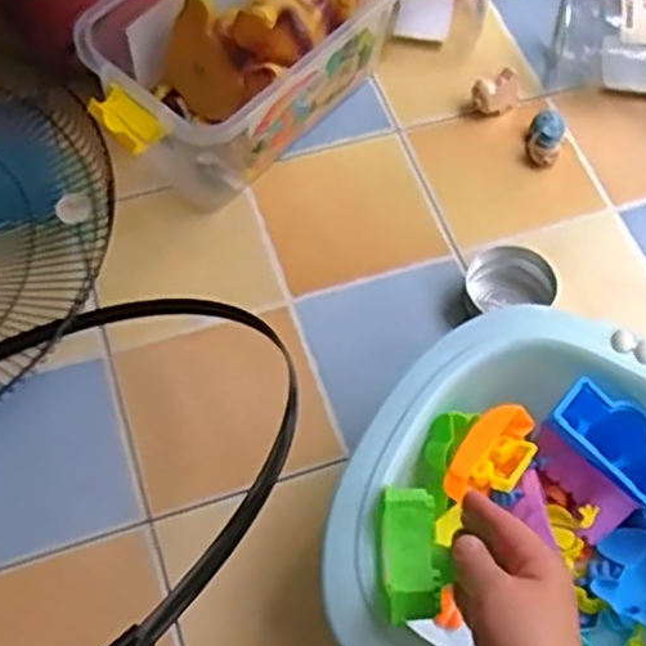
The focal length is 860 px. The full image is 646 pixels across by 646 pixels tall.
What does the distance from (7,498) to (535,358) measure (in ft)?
1.315

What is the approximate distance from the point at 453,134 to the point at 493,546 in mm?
475

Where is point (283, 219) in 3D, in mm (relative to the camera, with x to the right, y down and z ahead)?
(-33, -89, 772)

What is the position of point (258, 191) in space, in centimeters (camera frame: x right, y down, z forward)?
(-5.5, -11.4, 78.2)

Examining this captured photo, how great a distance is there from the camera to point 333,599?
0.495 meters

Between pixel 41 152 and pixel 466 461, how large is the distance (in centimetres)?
52.0

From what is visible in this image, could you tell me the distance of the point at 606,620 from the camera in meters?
0.550

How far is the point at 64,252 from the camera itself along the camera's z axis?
0.734m

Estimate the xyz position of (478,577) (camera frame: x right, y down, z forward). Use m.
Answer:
(0.079, 0.129, 0.426)

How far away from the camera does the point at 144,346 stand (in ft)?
2.310

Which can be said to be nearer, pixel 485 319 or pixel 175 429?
pixel 485 319

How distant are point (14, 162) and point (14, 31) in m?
0.112

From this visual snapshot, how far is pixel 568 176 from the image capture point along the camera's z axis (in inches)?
30.94

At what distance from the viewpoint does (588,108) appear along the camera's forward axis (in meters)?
0.826

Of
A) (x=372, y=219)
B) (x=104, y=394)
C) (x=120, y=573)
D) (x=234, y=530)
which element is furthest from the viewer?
(x=372, y=219)

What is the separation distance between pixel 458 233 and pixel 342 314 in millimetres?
138

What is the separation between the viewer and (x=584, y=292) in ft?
2.307

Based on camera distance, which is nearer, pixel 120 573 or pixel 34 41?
pixel 120 573

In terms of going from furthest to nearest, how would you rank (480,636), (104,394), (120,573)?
(104,394) → (120,573) → (480,636)

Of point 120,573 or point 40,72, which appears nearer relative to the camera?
point 120,573

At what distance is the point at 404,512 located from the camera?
0.503 m

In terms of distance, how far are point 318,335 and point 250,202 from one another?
141 mm

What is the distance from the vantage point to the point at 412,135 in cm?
82.2
